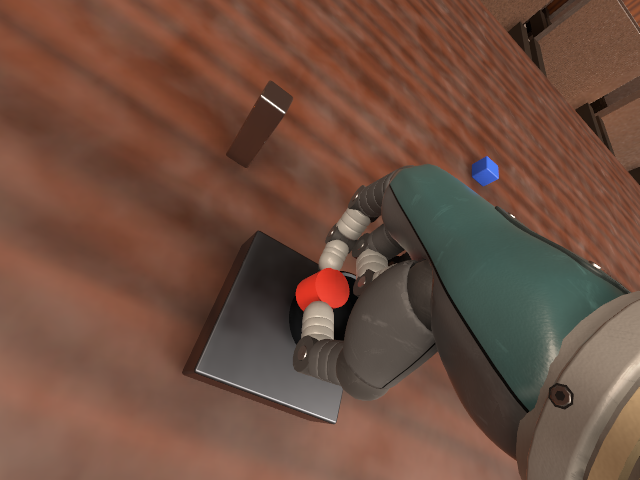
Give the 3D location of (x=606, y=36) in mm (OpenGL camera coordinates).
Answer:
(1309, 930, -1501)

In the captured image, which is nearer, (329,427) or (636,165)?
(329,427)

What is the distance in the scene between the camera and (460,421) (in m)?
0.304

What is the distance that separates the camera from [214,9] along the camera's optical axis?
0.317 metres

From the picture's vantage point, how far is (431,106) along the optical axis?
0.497 metres

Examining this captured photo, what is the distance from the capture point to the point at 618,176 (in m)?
1.040

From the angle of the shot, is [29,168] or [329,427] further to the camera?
[329,427]

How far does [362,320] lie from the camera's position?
4.19 inches

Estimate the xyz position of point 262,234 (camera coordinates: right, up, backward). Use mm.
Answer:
(-39, 4, -221)

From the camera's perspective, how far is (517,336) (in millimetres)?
67

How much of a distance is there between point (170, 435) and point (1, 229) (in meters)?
0.142

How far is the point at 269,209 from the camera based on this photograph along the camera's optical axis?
27.1 centimetres

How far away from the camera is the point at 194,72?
278 mm

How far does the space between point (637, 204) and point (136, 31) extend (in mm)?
1402

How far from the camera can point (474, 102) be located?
0.597 metres

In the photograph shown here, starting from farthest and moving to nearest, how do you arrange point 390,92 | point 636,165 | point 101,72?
point 636,165, point 390,92, point 101,72

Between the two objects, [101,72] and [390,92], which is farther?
[390,92]

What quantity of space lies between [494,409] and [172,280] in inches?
7.60

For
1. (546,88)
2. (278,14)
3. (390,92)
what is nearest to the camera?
(278,14)

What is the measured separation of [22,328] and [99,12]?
0.765ft

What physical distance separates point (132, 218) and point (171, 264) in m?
0.038

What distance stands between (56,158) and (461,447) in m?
0.382

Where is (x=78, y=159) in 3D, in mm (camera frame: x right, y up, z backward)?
(-151, 50, -205)
